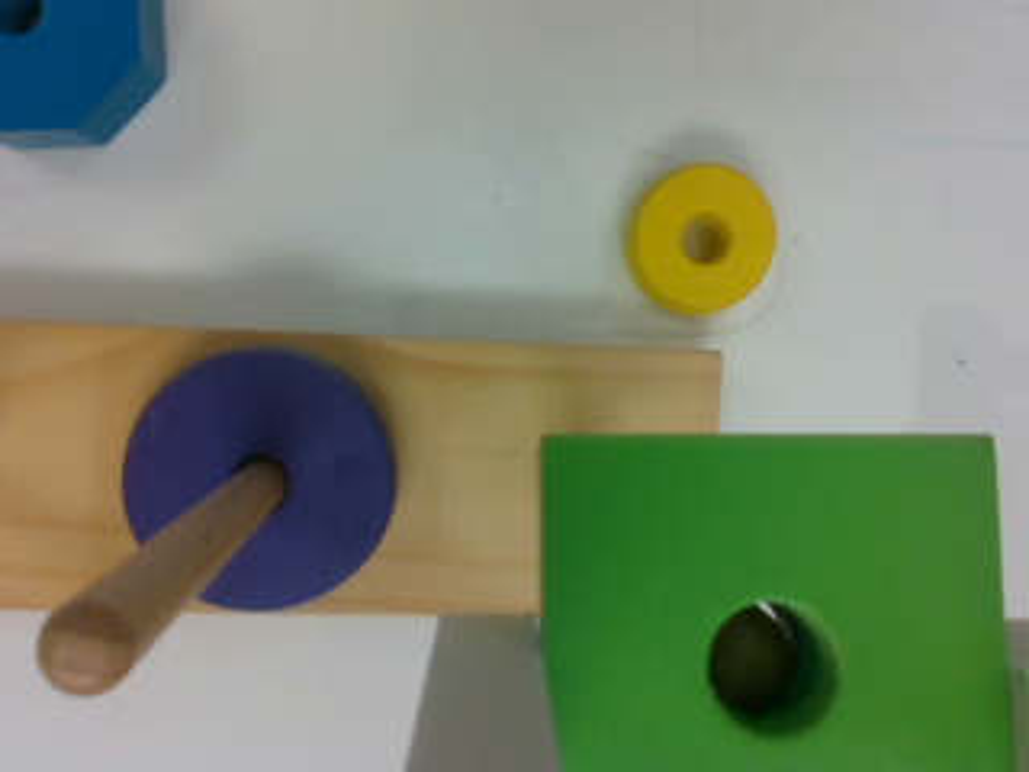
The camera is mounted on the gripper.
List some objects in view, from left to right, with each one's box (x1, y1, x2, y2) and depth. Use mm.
1. blue block: [0, 0, 164, 148], 284 mm
2. purple round disc: [122, 347, 396, 611], 280 mm
3. yellow ring: [627, 164, 775, 315], 309 mm

